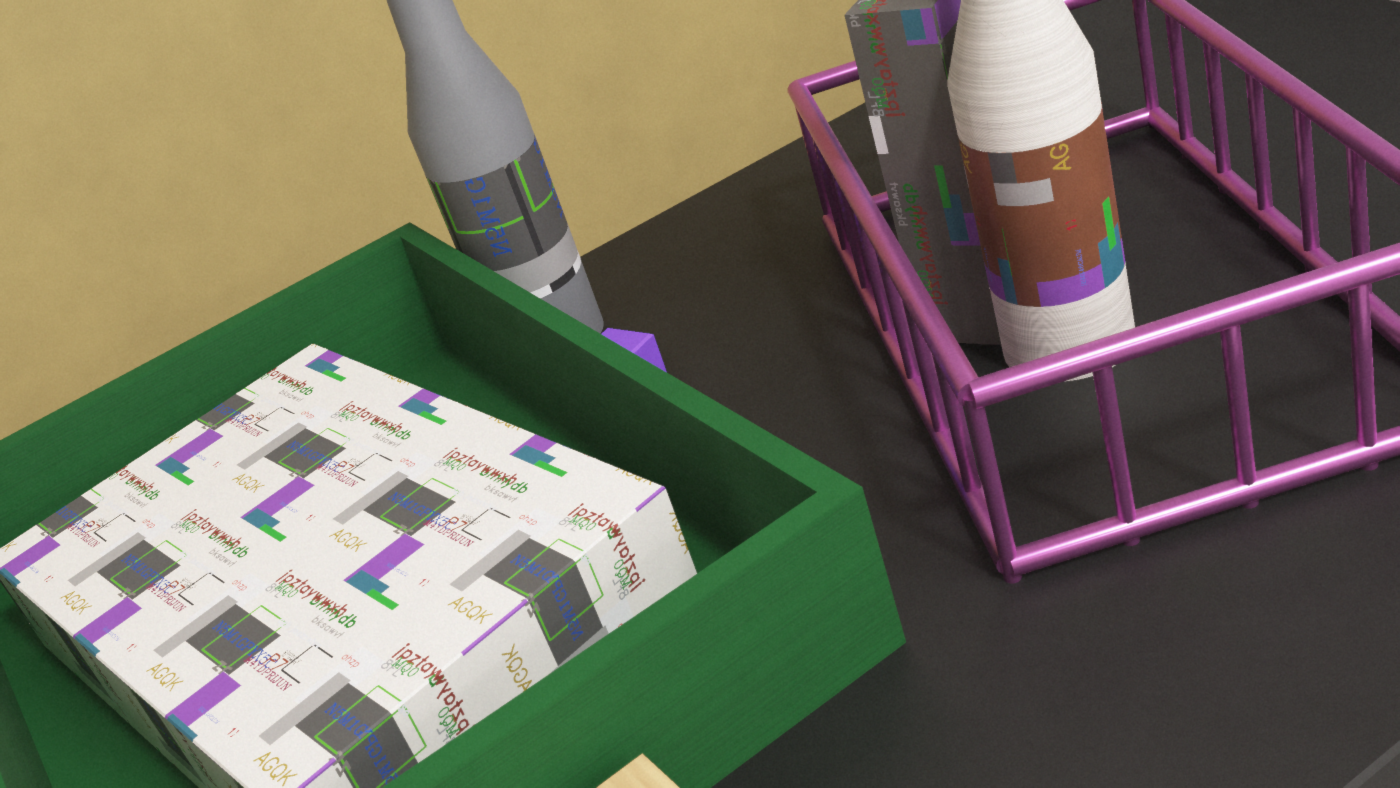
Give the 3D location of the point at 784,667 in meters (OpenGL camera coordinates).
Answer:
(0.030, -0.097, -0.538)

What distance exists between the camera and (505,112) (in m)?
0.754

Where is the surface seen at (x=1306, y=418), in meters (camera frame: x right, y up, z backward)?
(0.243, -0.010, -0.610)

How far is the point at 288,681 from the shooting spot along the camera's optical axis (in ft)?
1.826

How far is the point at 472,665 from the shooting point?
1.793ft

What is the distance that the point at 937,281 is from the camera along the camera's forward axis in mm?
708

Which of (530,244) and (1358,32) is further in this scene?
(1358,32)

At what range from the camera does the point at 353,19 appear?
1113 mm

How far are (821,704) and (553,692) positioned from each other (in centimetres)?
11.5

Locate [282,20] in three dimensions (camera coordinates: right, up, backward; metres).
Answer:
(-0.298, 0.267, -1.087)

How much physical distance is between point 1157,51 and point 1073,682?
527 millimetres

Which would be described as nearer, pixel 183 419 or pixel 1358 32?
pixel 183 419

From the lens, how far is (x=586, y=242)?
127.8 centimetres

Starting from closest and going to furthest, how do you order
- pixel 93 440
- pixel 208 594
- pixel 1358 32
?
pixel 208 594 < pixel 93 440 < pixel 1358 32

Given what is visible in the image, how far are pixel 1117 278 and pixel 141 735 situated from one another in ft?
1.518

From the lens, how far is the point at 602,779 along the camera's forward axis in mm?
507

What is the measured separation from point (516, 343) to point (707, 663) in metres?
0.276

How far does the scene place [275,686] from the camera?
55.6 centimetres

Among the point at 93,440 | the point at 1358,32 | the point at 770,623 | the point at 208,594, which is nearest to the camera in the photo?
the point at 770,623

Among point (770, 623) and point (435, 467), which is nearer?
point (770, 623)

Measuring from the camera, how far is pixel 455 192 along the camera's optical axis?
0.766 metres

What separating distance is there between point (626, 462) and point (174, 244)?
1.798ft

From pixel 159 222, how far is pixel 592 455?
0.517m
